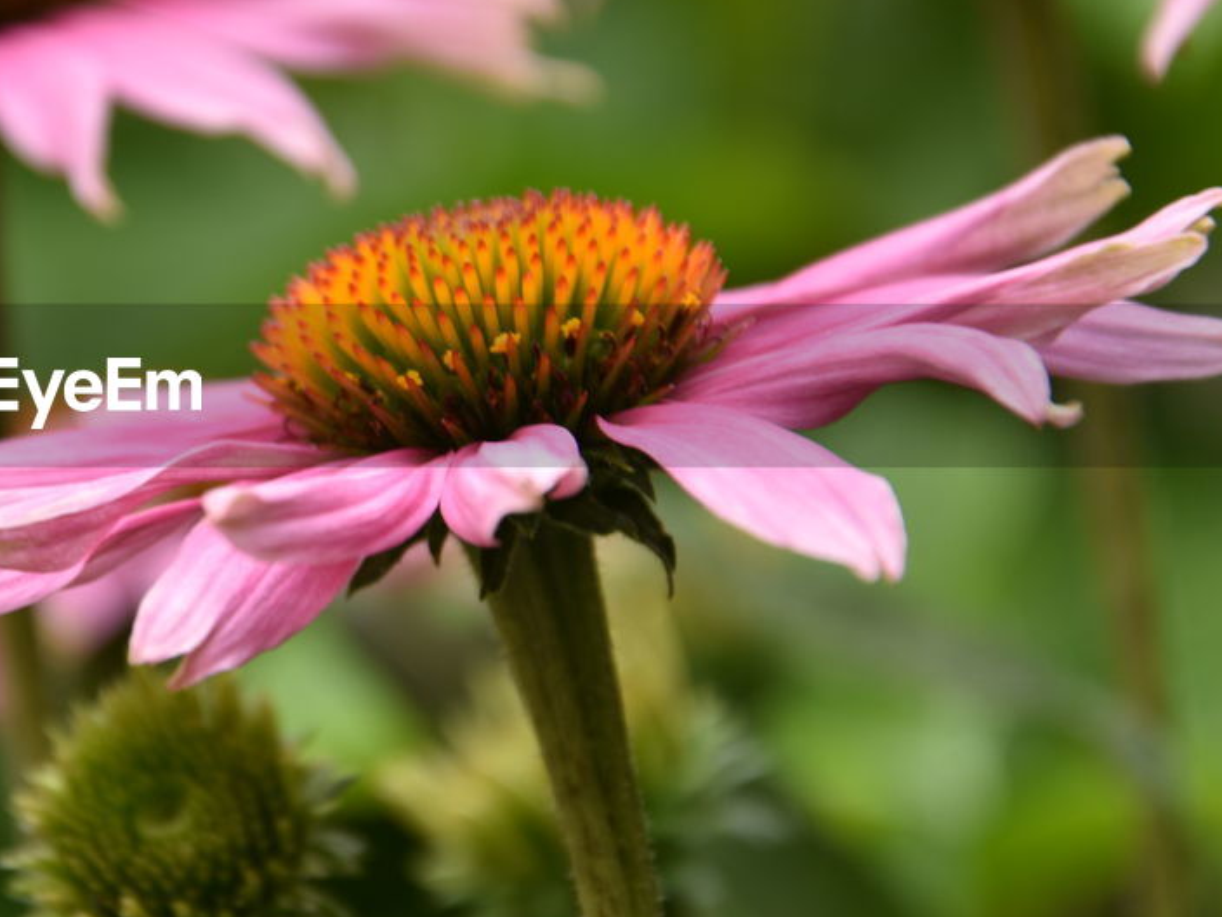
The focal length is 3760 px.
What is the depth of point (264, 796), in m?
0.246
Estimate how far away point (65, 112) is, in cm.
28.9
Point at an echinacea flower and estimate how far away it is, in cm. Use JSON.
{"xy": [540, 405], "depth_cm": 23.4}
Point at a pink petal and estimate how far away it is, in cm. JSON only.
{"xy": [969, 231], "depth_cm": 23.7}
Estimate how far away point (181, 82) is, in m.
0.297
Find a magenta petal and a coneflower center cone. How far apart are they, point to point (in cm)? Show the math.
Magenta petal: pixel (872, 365), depth ≈ 22.3 cm
Coneflower center cone: pixel (486, 323), depth ≈ 23.7 cm
Difference across the image ≈ 2.2 cm
Depth difference = 23.7 - 22.3 = 1.4 cm
Distance = √(difference across the image² + depth difference²) = √(2.2² + 1.4²) = 2.6 cm
